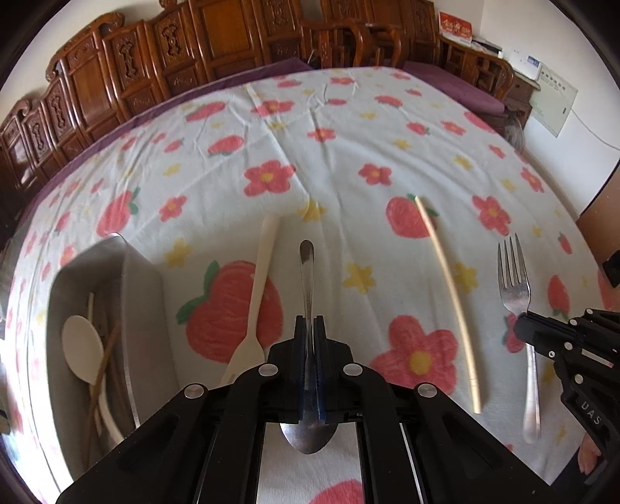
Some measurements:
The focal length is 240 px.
Which of point 228,360 and point 455,198 is at the front, depth-wise? point 228,360
Given point 444,354 and point 309,75, return the one farther from the camera. point 309,75
Which of point 337,441 and point 404,304 is at the greater distance from the camera? point 404,304
Depth to point 201,158, please. Answer in centimeters. No need to be exact. Leave out the unit. 26
Please determine how far apart point 309,75 and point 404,304 are. Answer in centimeters. No need to be exact. Leave out the unit. 50
Could you work out the distance between point 201,158 and point 337,441 (centimeters)? No need to be exact. Leave out the unit. 32
